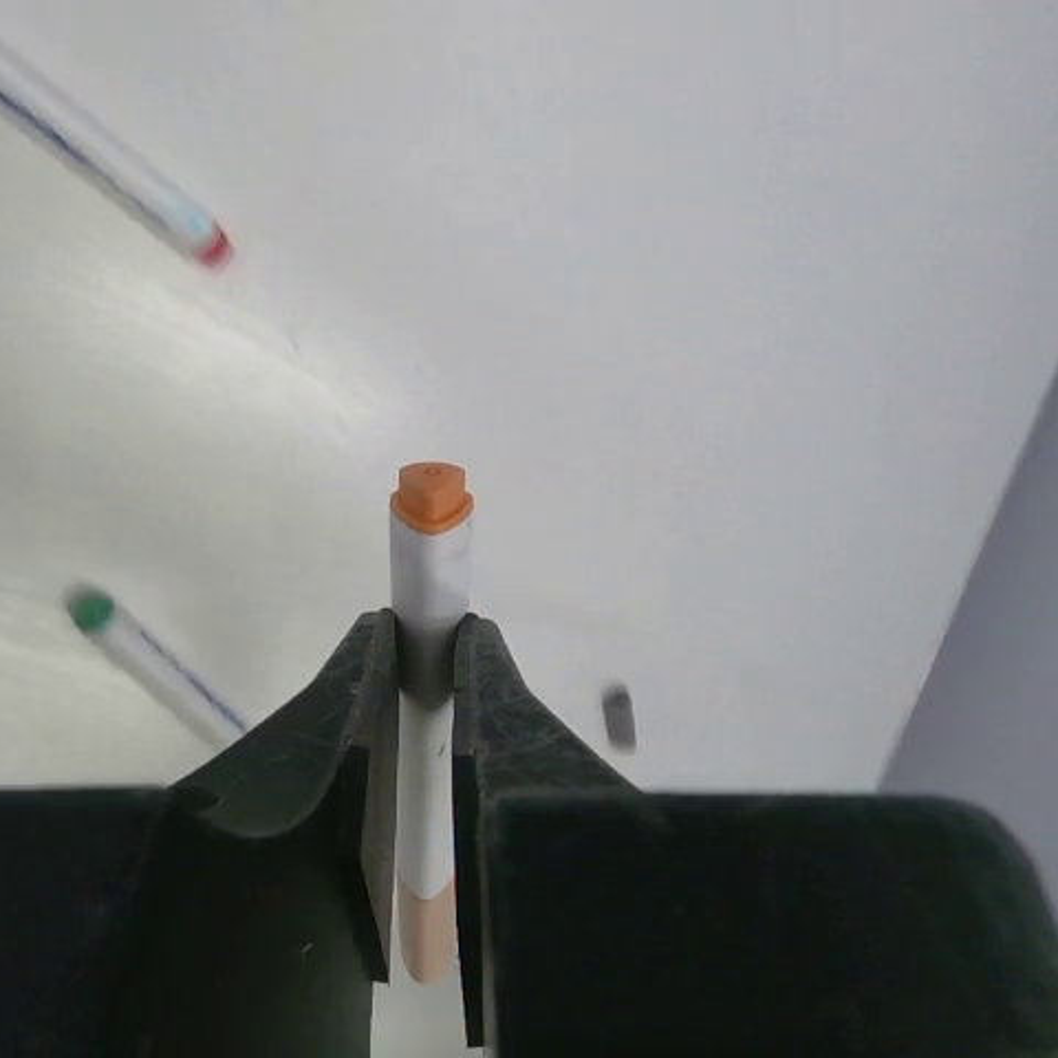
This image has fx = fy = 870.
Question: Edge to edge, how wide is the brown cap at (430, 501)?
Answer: 12 mm.

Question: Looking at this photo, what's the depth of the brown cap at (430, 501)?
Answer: 129 mm.

